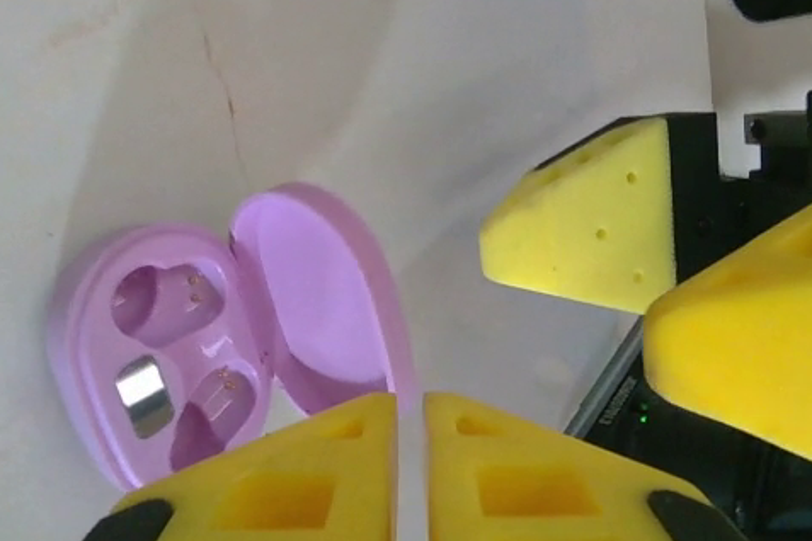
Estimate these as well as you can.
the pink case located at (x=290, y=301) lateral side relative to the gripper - left
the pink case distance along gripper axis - 5 centimetres
